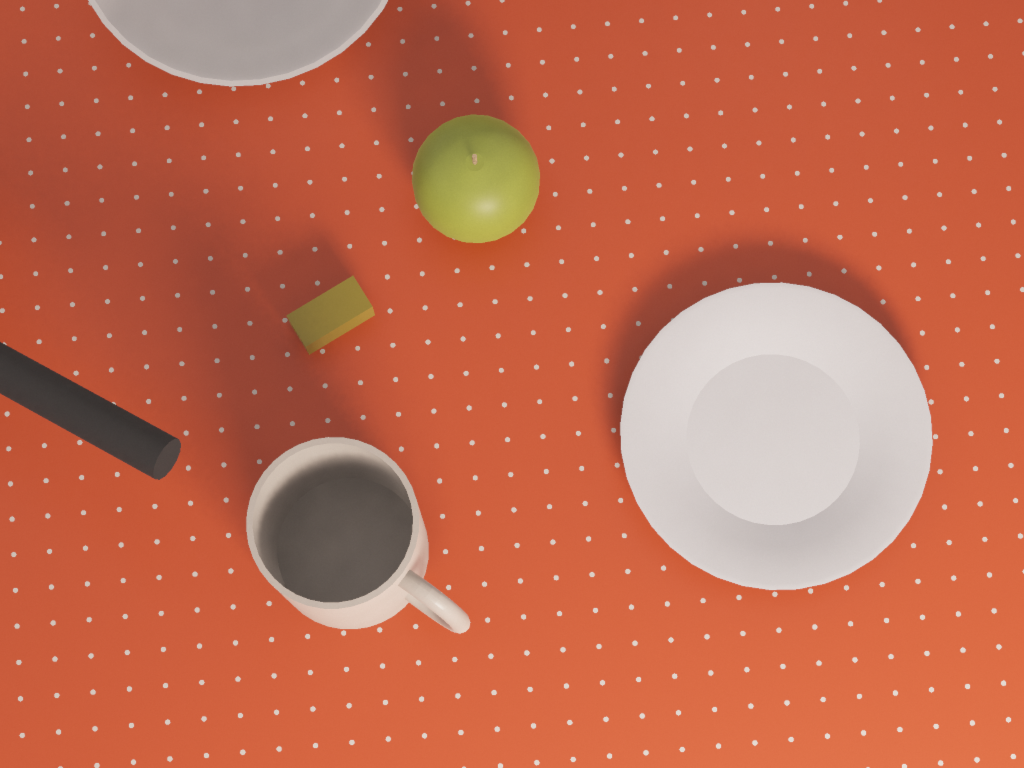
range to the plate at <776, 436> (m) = 1.17
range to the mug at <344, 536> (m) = 1.16
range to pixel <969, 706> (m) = 1.14
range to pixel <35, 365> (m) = 1.07
